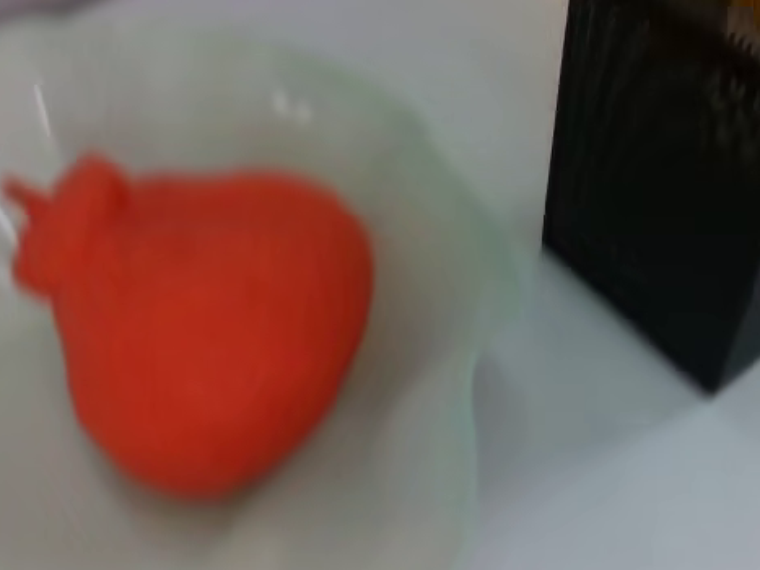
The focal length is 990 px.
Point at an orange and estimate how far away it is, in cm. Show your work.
Location: (197, 320)
Opposite edges: (56, 320), (359, 346)
Size in the image = sqrt((359 - 56)^2 + (346 - 320)^2) = 304 px
Real size: about 7.3 cm
Distance from the camera = focal length * real size / size in the image = 990 * 7.3 / 304 = 23.8 cm
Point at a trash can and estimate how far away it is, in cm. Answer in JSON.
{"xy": [669, 140], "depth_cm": 24.2}
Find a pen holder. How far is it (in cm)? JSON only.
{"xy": [733, 175], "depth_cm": 22.9}
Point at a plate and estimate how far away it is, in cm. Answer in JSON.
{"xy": [441, 289], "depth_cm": 26.0}
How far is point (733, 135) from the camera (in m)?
0.222
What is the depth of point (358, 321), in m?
0.256
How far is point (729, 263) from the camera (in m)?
0.246
